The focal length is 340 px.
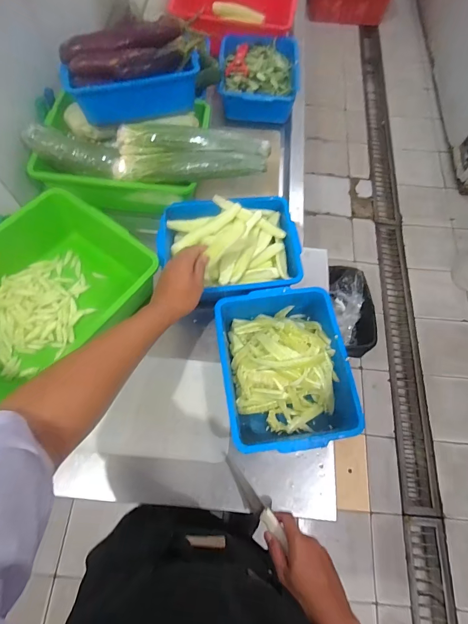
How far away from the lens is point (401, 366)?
5.744 feet

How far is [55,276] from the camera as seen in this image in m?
0.79

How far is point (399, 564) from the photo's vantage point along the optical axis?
1.33 m

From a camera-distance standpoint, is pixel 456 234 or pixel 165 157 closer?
pixel 165 157

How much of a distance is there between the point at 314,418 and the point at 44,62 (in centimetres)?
110.4

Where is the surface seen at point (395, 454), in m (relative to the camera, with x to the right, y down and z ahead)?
(0.701, 0.621, 1.488)

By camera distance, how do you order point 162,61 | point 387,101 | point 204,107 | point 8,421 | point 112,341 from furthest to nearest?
point 387,101 > point 204,107 > point 162,61 > point 112,341 > point 8,421

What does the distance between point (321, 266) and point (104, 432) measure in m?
0.62

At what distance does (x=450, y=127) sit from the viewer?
2045 mm

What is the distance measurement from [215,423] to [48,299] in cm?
45.0

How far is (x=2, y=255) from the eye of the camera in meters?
0.74

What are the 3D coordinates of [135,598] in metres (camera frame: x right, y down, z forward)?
(-0.117, 0.342, 0.408)

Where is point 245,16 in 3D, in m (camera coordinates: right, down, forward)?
(0.040, -1.032, 1.194)

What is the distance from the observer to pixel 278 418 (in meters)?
0.69

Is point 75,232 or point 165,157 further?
point 75,232

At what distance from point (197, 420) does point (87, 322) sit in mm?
317

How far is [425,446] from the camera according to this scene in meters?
1.54

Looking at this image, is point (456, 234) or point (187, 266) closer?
point (187, 266)

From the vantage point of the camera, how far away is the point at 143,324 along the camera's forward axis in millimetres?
496

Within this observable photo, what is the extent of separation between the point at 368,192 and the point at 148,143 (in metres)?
1.65

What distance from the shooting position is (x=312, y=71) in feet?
7.70

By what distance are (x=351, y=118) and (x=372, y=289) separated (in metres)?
1.26

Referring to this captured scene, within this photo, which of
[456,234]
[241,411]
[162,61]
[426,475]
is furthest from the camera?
[456,234]
